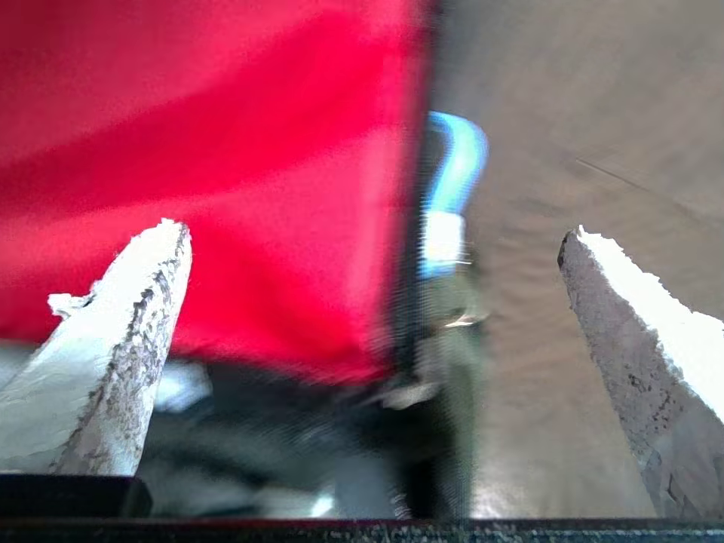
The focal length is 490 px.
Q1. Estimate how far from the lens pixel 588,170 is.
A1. It's 25.0 centimetres away.

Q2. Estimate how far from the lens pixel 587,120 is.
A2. It's 23.5 centimetres away.

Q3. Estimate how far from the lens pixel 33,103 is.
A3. It's 25.1 centimetres away.

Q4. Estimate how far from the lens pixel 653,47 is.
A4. It's 21.1 centimetres away.

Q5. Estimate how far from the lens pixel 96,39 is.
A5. It's 24.1 centimetres away.

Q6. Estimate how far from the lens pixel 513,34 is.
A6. It's 21.7 centimetres away.

